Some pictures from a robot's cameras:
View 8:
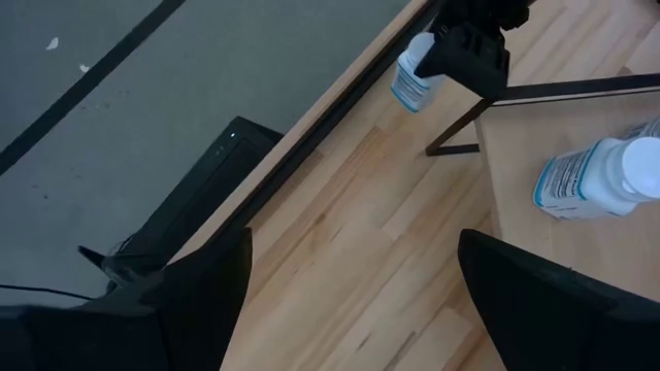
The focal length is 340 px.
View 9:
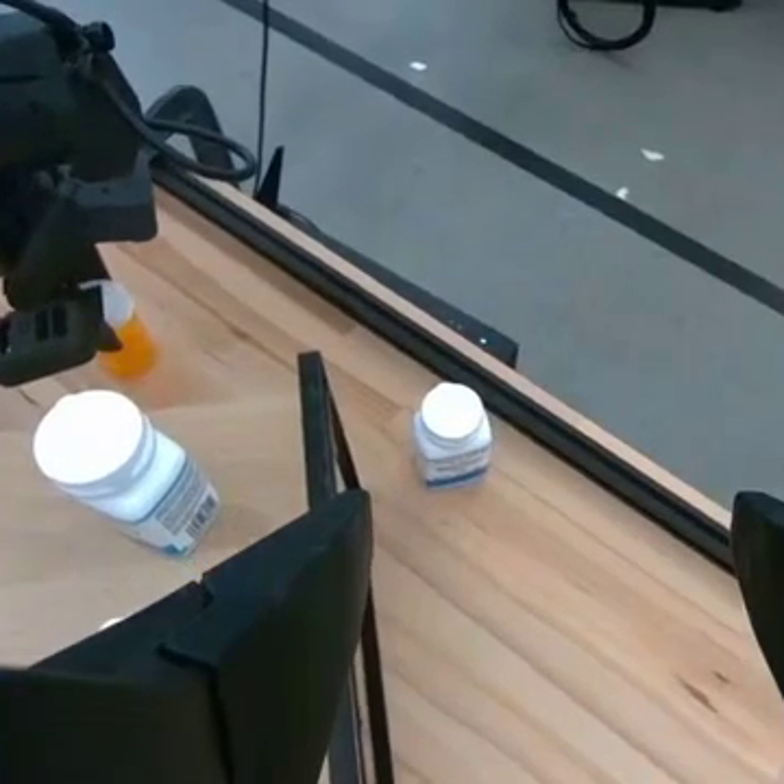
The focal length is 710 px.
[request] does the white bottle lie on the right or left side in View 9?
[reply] Left.
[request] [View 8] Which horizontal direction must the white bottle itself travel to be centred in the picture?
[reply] Left.
